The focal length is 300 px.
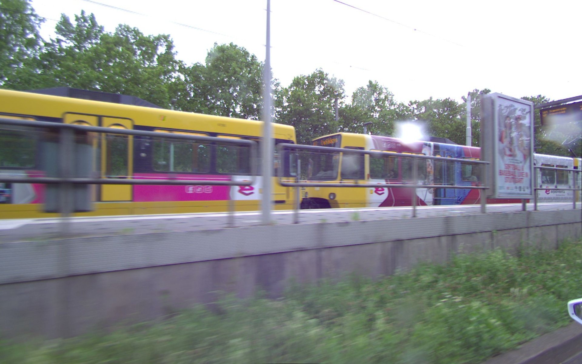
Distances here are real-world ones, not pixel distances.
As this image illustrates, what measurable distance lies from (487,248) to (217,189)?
666 cm

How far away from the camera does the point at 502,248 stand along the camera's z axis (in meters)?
4.94

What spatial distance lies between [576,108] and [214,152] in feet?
36.3

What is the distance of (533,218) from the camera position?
5901 millimetres

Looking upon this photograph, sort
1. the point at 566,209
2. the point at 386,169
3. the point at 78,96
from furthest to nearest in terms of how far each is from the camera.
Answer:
the point at 386,169 → the point at 78,96 → the point at 566,209

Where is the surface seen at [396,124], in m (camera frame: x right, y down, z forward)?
(13.49, -7.51, 39.07)

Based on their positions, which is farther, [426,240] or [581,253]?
[581,253]

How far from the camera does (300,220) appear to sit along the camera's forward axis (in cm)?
369

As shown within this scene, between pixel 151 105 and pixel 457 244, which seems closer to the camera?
pixel 457 244

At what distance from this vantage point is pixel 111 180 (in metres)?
2.55

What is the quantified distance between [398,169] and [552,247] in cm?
658

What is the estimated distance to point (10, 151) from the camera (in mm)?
2227

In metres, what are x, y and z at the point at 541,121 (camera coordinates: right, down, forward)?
(8.30, -2.02, 9.97)

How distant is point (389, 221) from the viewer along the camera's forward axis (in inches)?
158

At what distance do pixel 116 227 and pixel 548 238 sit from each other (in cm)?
775

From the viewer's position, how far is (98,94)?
7.70 m

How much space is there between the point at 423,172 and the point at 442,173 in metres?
1.04

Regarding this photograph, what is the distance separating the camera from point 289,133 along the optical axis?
10.0 metres

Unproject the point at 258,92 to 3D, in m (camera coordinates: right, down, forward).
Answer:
(-0.38, -0.96, 3.25)

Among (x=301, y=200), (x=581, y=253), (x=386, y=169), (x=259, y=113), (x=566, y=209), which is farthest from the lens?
(x=386, y=169)

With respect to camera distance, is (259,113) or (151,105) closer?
(259,113)

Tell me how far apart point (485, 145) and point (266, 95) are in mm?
4360

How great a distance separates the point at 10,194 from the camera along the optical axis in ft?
21.2
